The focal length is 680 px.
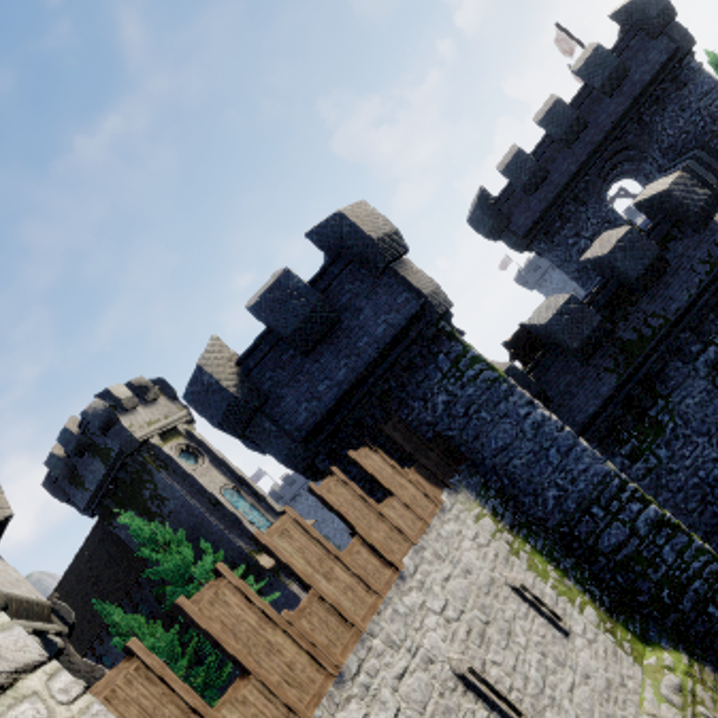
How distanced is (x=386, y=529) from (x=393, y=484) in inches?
63.0

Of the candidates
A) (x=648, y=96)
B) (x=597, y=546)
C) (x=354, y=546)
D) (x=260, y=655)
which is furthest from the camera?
(x=648, y=96)

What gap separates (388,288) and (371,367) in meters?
2.07

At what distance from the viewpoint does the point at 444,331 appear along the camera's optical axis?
17851 mm

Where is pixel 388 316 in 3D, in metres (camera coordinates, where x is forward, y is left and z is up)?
(17.46, -0.77, 0.98)

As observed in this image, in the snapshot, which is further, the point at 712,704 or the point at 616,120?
the point at 616,120

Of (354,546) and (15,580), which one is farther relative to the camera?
(354,546)

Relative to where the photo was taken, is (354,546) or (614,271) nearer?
(354,546)

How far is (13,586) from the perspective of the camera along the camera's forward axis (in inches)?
321

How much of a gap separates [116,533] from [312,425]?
3319 centimetres

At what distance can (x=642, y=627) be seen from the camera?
15.6m

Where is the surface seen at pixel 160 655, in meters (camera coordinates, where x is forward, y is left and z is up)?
(34.05, 10.31, -15.53)

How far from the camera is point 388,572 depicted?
37.3ft

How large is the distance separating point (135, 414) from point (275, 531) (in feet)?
112

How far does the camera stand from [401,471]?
14.4 m

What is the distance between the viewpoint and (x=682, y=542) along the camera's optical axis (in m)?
16.6

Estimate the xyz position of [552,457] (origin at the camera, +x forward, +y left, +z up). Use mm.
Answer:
(17121, -4939, -2562)

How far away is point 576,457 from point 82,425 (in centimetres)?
3250

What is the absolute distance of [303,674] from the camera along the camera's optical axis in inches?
334

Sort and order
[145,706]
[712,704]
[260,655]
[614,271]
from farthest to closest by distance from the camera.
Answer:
[614,271] → [712,704] → [260,655] → [145,706]

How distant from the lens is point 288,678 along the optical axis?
8.28 metres

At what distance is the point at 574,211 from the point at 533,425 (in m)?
18.8

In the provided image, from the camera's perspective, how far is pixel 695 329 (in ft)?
75.2
